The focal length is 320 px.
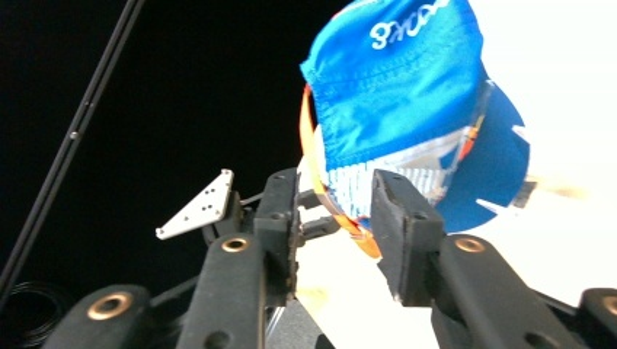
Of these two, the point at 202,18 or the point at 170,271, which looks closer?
the point at 202,18

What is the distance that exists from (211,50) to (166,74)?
179 mm

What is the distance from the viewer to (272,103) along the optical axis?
1264mm

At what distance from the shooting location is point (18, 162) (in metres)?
0.959

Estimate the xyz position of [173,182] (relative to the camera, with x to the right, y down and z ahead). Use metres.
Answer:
(-0.503, 0.031, 1.184)

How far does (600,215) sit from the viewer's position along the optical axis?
0.238 meters

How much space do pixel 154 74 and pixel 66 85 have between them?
0.254m

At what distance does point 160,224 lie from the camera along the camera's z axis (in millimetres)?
1205

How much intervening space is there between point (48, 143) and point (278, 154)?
771 mm

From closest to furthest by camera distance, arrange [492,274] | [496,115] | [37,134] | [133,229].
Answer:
[492,274], [496,115], [37,134], [133,229]

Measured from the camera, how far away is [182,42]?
1.075 metres

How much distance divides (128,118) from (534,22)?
111.7 cm

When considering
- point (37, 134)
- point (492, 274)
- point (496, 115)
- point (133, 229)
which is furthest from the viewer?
point (133, 229)

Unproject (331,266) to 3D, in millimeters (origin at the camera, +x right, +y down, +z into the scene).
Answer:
(33, 134, 456)

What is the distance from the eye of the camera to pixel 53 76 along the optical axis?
37.20 inches

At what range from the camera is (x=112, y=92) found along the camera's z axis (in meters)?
1.023

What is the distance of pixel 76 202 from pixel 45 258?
21.6 cm

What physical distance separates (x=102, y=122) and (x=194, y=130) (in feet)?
0.945

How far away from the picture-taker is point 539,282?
0.254 meters

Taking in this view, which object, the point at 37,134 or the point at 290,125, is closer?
the point at 37,134

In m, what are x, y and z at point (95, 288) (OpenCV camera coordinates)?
(-0.790, 0.426, 1.166)

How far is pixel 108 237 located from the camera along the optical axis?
44.68 inches

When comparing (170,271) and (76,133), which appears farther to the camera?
(170,271)
